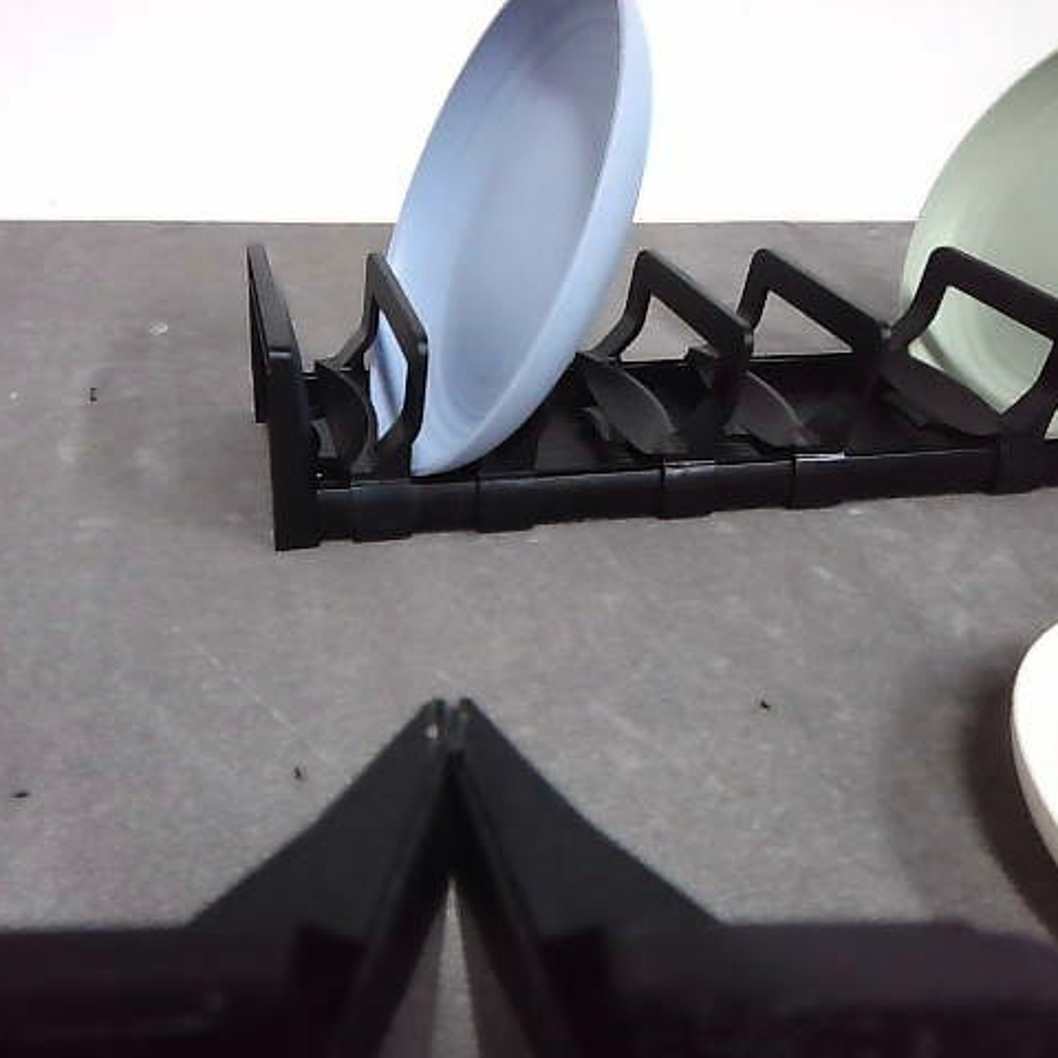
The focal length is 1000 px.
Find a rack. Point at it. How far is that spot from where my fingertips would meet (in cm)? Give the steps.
Where the fingertips would meet: at (456, 770), depth: about 12.3 cm
Rack: at (724, 428), depth: about 43.1 cm
Forward = object depth - fingertip depth = 43.1 - 12.3 = 30.8 cm
Right of the fingertips: about 11.8 cm
Down from the fingertips: about -7.3 cm
Straight-line distance = sqrt(forward^2 + right^2 + down^2) = sqrt(30.8^2 + 11.8^2 + (-7.3)^2) = 33.8 cm
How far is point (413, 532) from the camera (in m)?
0.387
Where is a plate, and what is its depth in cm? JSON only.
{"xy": [512, 230], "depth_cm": 40.6}
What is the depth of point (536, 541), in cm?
38.9
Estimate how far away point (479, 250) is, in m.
0.426
